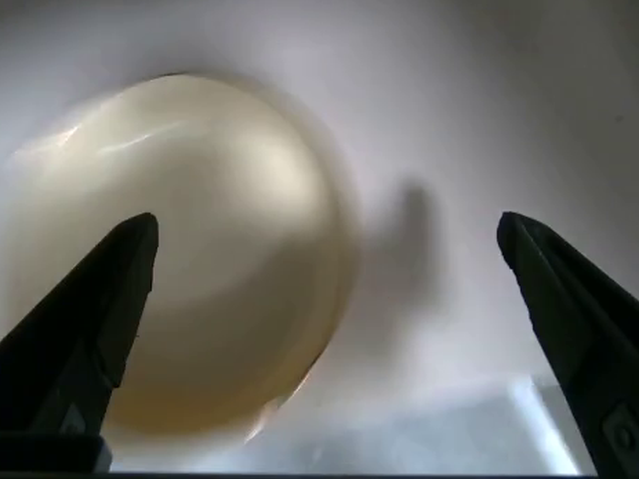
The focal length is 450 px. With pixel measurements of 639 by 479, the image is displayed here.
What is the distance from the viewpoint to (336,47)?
200 mm

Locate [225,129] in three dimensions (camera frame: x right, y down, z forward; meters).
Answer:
(-0.042, -0.049, 0.198)

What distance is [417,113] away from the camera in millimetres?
187

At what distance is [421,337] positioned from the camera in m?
0.173

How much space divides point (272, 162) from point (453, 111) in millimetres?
77

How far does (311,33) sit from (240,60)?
0.113ft

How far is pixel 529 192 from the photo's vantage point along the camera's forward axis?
0.576ft

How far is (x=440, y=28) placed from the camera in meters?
0.194

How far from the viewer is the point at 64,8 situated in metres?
0.228

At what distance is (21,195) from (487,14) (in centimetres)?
22.5

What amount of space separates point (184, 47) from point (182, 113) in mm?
39

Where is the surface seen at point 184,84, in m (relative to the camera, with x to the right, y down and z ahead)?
(-0.060, -0.068, 0.194)

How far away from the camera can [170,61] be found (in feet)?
0.693

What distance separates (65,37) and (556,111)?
23.4cm

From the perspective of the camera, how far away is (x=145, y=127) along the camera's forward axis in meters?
0.199

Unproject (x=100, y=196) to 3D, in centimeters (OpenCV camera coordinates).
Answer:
(-10.0, -1.9, 19.9)

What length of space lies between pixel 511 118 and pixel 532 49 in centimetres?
3.2

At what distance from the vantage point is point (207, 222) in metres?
0.190
